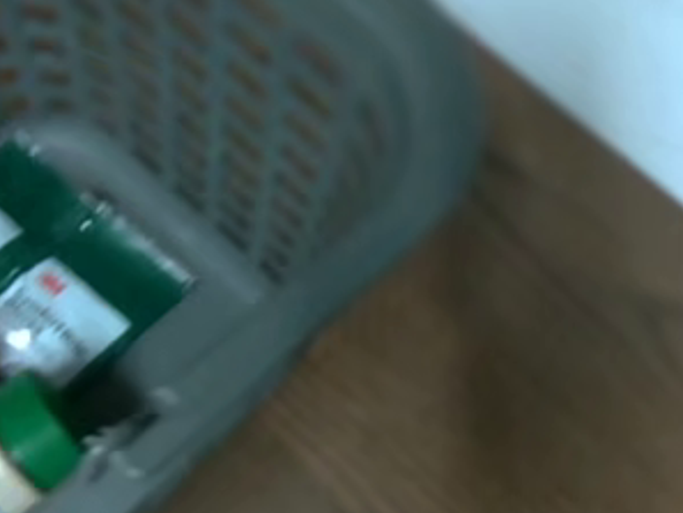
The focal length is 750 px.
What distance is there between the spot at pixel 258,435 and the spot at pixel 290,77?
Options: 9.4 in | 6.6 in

9.4 in

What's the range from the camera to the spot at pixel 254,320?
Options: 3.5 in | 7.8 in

7.8 in

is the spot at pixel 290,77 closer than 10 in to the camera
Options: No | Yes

No

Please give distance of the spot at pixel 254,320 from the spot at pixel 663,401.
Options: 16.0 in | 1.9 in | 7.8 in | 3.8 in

16.0 in

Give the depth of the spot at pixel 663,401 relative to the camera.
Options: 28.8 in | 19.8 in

19.8 in

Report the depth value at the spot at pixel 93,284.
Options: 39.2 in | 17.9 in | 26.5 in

17.9 in

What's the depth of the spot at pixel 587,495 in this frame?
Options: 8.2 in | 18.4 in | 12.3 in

18.4 in

